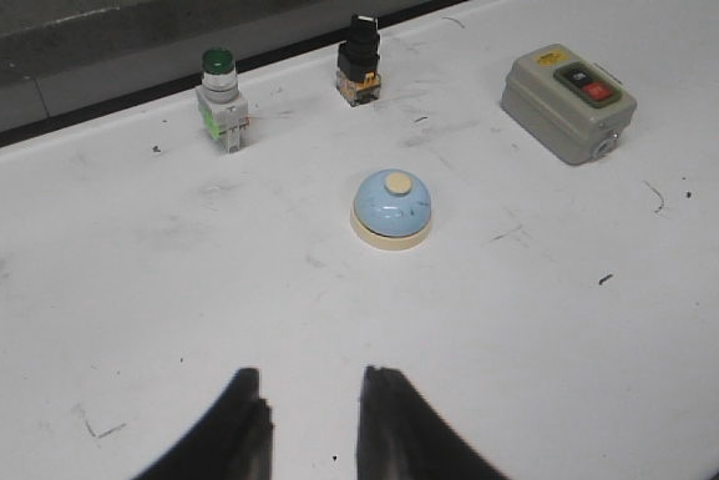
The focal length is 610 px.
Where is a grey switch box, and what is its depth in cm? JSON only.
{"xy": [571, 105], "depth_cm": 49.7}
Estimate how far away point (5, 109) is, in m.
0.490
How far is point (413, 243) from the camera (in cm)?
46.4
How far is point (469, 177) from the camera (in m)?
0.514
